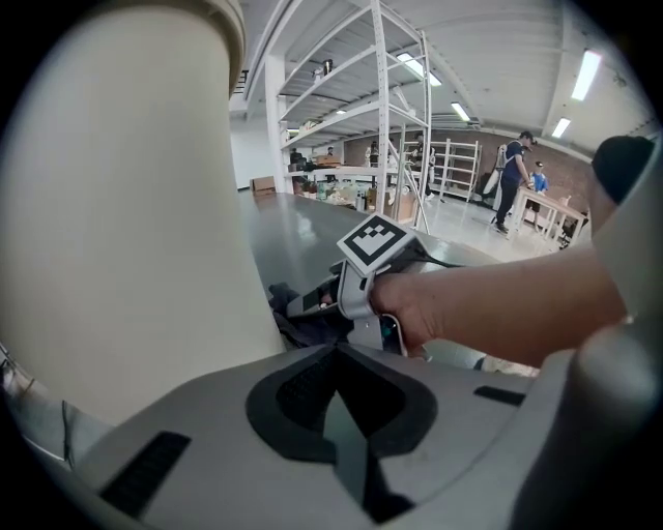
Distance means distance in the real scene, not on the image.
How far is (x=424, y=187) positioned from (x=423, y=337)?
1499mm

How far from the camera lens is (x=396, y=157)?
0.878m

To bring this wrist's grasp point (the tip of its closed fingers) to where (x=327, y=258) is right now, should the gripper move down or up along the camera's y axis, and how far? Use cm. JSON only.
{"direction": "up", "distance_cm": 8.2}

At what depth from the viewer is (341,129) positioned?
1257mm

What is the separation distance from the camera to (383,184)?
0.906 m

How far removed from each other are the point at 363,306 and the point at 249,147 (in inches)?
242.21

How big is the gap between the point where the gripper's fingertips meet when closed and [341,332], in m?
0.090

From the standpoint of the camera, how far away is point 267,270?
0.536m

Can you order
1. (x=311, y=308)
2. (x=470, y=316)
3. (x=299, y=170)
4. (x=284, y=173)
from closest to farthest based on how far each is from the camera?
(x=470, y=316) < (x=311, y=308) < (x=299, y=170) < (x=284, y=173)

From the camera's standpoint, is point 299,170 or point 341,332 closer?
point 341,332

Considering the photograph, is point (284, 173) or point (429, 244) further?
point (284, 173)

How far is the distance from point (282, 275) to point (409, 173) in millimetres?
1194

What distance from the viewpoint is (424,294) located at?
12.5 cm

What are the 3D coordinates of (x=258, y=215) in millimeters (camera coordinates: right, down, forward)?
(-632, -424, 1212)

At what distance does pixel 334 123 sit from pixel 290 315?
1492mm

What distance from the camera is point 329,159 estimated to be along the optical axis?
1751mm

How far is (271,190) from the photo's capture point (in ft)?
8.132

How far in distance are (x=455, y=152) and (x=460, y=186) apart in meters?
1.190

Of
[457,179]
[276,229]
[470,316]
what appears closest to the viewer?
[470,316]

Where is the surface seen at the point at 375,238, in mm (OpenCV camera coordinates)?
(43, -28, 155)

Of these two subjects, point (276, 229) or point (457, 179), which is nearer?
point (276, 229)

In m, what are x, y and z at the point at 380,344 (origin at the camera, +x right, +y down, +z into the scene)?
(0.043, 0.071, 0.130)

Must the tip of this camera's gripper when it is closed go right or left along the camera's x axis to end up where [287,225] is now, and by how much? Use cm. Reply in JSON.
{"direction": "left", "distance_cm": 29.5}

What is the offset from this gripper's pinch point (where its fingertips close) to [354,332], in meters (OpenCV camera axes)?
(0.013, 0.013, 0.038)

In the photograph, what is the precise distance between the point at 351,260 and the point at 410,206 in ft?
4.736

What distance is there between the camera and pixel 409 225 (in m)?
1.362

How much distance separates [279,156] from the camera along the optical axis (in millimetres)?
2031
